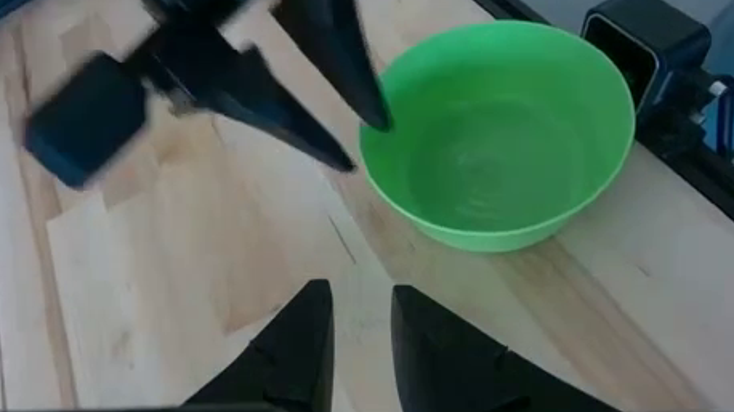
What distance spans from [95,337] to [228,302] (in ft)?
0.270

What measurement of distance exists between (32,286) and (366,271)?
0.213 metres

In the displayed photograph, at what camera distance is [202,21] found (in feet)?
0.595

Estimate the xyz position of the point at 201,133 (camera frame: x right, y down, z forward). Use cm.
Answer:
(-11.1, -4.8, 33.7)

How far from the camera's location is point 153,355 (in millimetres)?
266

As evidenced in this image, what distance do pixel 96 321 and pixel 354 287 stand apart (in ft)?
0.499

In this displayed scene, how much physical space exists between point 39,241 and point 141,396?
5.57 inches

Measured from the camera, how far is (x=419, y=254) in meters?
0.263

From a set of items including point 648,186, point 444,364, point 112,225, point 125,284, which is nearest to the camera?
point 444,364

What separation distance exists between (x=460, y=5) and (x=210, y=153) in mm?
187

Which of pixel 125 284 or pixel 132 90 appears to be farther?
pixel 125 284

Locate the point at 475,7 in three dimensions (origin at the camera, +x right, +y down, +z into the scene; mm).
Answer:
(67, -126, 339)

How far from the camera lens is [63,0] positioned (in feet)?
1.501

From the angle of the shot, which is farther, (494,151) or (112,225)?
(112,225)

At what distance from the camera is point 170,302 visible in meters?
0.279

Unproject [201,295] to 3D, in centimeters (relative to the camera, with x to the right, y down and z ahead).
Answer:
(-9.2, 4.9, 27.7)

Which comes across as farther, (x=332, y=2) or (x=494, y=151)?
(x=494, y=151)

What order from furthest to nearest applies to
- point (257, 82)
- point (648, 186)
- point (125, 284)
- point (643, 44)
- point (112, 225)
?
point (112, 225)
point (125, 284)
point (648, 186)
point (643, 44)
point (257, 82)

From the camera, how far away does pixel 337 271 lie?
0.268m

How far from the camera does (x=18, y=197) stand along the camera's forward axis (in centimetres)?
34.6

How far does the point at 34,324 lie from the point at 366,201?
21.1 cm

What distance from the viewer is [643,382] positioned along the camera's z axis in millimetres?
217

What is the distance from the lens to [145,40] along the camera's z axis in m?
0.175
